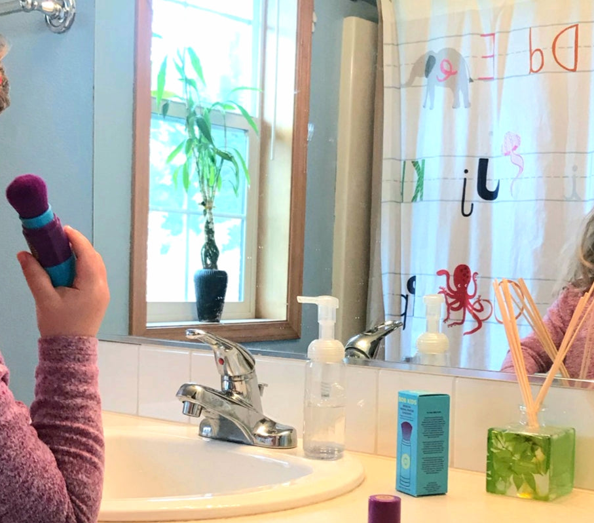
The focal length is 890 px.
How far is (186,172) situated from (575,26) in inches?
27.7

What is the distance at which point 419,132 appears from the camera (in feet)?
4.16

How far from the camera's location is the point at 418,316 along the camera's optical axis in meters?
1.26

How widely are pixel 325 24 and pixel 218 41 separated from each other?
0.78ft

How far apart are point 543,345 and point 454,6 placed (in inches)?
18.9

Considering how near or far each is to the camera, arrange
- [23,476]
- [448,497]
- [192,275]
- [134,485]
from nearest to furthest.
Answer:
[23,476], [448,497], [134,485], [192,275]

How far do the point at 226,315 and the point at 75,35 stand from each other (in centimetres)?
59

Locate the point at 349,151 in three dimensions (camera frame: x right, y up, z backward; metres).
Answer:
(0.08, 0.16, -1.34)

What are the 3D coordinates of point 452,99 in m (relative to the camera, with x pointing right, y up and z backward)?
(0.21, 0.22, -1.24)

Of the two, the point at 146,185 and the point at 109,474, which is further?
the point at 146,185

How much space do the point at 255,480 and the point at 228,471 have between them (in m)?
0.05

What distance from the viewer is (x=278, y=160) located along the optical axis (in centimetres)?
146

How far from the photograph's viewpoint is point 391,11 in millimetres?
1295

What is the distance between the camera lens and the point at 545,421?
1109 millimetres

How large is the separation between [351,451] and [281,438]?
0.12m

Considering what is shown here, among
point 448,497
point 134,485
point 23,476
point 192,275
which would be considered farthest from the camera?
point 192,275

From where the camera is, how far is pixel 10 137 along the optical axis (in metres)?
1.55

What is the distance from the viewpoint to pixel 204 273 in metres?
1.53

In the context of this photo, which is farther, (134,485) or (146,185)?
(146,185)

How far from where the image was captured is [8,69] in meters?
1.56

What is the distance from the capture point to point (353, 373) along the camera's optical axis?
1275 millimetres

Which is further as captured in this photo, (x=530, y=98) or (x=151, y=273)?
(x=151, y=273)

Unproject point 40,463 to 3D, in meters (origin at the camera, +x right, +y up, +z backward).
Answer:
(-0.19, -0.15, -0.66)
